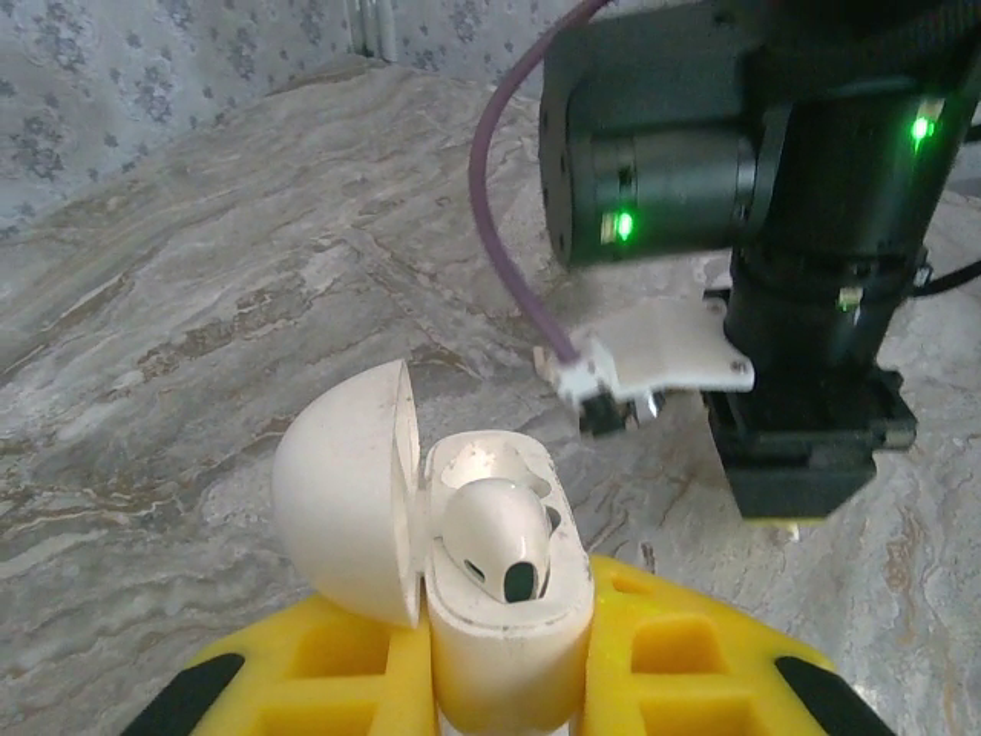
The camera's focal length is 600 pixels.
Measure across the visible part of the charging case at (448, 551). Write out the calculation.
Actual size: about 3.1 cm
Opposite edges: (380, 620), (548, 452)
Size in the image = sqrt((548 - 380)^2 + (620 - 452)^2) = 238 px
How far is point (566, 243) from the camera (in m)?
0.171
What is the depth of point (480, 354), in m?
0.378
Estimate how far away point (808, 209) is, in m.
0.170
